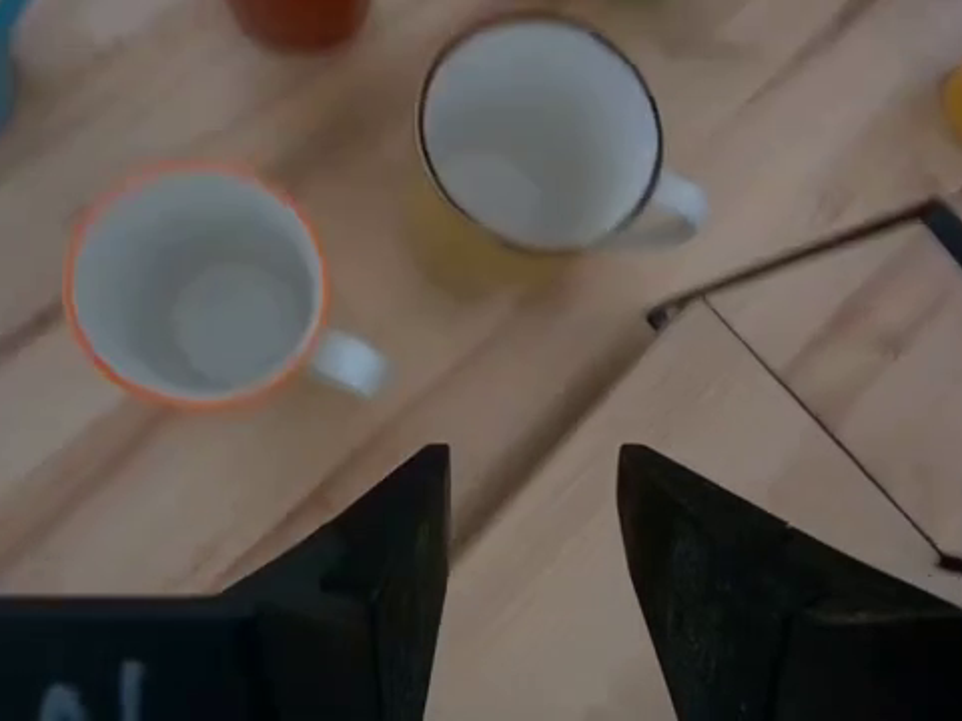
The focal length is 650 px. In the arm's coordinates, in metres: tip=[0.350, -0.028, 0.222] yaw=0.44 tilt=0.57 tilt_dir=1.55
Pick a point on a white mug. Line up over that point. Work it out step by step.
White mug: pixel (223, 241)
Spot straight below the gripper: (382, 473)
Offset right in the picture ~ -0.075 m
Offset up in the picture ~ 0.096 m
Picture right, in the arm's axes = (cos(yaw), sin(yaw)) = (cos(0.44), sin(0.44)) = (0.905, 0.426)
Picture up, in the arm's axes = (-sin(yaw), cos(yaw)) = (-0.426, 0.905)
Move = offset right * picture right + offset up * picture up = -0.075 * (0.905, 0.426) + 0.096 * (-0.426, 0.905) = (-0.109, 0.055) m
Goal = tip + move = (0.350, -0.028) + (-0.109, 0.055) = (0.241, 0.027) m
Distance to move = sqrt((-0.109)**2 + 0.055**2) = 0.122 m
Lined up already (within 0.02 m)? 0.122 >= 0.02, so no
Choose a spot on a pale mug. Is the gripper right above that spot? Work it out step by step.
Pale mug: pixel (512, 201)
Spot straight below the gripper: (382, 473)
Offset right in the picture ~ 0.066 m
Offset up in the picture ~ 0.148 m
Picture right, in the arm's axes = (cos(yaw), sin(yaw)) = (cos(0.44), sin(0.44)) = (0.905, 0.426)
Picture up, in the arm's axes = (-sin(yaw), cos(yaw)) = (-0.426, 0.905)
Move = offset right * picture right + offset up * picture up = 0.066 * (0.905, 0.426) + 0.148 * (-0.426, 0.905) = (-0.003, 0.162) m
Goal = tip + move = (0.350, -0.028) + (-0.003, 0.162) = (0.347, 0.134) m
Distance to move = sqrt((-0.003)**2 + 0.162**2) = 0.162 m
Lined up (within 0.02 m)? 0.162 >= 0.02, so no
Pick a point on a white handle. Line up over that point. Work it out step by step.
White handle: pixel (347, 361)
Spot straight below the gripper: (382, 473)
Offset right in the picture ~ -0.025 m
Offset up in the picture ~ 0.041 m
Picture right, in the arm's axes = (cos(yaw), sin(yaw)) = (cos(0.44), sin(0.44)) = (0.905, 0.426)
Picture up, in the arm's axes = (-sin(yaw), cos(yaw)) = (-0.426, 0.905)
Move = offset right * picture right + offset up * picture up = -0.025 * (0.905, 0.426) + 0.041 * (-0.426, 0.905) = (-0.040, 0.026) m
Goal = tip + move = (0.350, -0.028) + (-0.040, 0.026) = (0.310, -0.002) m
Distance to move = sqrt((-0.040)**2 + 0.026**2) = 0.048 m
Lined up already (within 0.02 m)? 0.048 >= 0.02, so no
